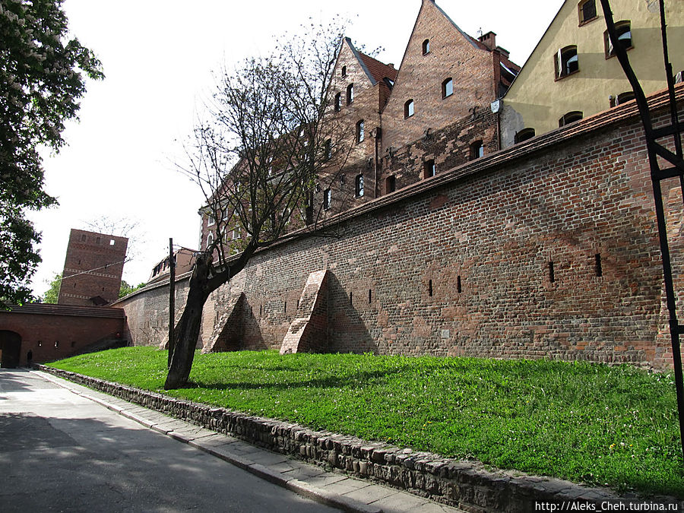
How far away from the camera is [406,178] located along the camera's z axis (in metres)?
21.8

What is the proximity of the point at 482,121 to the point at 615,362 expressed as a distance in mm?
12884

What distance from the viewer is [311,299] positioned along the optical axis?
15.4 m

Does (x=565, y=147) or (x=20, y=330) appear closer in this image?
(x=565, y=147)

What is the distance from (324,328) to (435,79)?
43.6ft

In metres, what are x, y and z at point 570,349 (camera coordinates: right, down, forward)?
(4.41, 1.81, 8.73)

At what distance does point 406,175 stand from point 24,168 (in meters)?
15.2

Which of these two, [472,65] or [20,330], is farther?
[20,330]

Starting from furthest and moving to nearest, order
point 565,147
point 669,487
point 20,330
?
1. point 20,330
2. point 565,147
3. point 669,487

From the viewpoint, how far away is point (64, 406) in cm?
1234

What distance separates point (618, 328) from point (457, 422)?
4123 millimetres

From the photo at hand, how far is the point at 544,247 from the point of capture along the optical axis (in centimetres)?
947

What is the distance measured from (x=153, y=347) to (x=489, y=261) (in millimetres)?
24160

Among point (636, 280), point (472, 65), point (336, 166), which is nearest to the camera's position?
point (636, 280)

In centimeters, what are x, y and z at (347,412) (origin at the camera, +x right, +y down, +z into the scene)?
(9, 247, 715)

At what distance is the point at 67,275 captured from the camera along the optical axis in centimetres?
5191

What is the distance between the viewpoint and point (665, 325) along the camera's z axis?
287 inches

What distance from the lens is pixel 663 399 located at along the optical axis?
577 centimetres

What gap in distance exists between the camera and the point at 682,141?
24.6 ft

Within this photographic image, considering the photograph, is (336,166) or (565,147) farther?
(336,166)

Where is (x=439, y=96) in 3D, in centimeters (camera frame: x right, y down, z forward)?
(450, -736, 2081)

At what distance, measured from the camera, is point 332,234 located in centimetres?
1566

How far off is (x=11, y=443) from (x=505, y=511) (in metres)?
7.78
